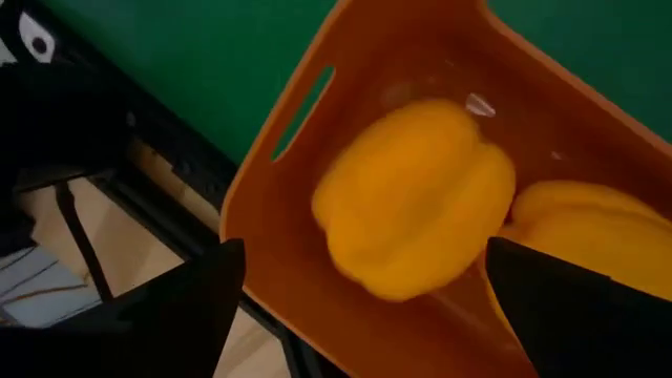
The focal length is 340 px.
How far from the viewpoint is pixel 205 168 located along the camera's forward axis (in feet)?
0.73

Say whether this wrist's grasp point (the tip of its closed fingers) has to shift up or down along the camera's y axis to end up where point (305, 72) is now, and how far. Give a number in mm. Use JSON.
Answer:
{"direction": "up", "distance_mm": 67}

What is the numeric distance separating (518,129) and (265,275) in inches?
6.39

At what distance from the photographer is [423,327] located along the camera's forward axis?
22.4 cm

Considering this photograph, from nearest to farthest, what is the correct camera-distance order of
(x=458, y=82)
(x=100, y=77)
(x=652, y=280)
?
(x=652, y=280)
(x=458, y=82)
(x=100, y=77)

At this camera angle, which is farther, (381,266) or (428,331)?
(428,331)

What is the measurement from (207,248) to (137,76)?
128mm

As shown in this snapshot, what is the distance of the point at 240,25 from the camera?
0.660ft

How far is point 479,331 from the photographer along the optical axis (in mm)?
232

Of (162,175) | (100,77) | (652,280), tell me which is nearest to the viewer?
(652,280)

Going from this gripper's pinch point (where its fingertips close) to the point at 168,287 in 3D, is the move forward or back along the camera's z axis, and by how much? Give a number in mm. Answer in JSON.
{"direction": "back", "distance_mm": 41}

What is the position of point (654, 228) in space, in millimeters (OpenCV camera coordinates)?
(124, 14, 132)

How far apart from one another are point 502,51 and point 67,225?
12.95 inches

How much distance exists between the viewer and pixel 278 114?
0.14m

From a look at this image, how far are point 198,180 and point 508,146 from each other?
19.3cm

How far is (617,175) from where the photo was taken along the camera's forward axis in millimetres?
181

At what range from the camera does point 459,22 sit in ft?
0.51

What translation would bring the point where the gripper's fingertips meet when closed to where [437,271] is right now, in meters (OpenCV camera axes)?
(0.034, 0.016, 0.041)

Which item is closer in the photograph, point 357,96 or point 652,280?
point 652,280

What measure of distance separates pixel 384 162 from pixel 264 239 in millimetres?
93

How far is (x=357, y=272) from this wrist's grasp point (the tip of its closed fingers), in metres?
0.05

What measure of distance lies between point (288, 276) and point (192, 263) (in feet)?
0.41

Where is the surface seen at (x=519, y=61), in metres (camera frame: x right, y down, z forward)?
(0.078, -0.056, 0.145)

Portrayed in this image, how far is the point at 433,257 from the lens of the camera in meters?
0.15

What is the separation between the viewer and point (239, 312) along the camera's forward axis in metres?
0.28

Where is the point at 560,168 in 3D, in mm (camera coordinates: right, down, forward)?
(125, -13, 190)

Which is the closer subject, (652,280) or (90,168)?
(652,280)
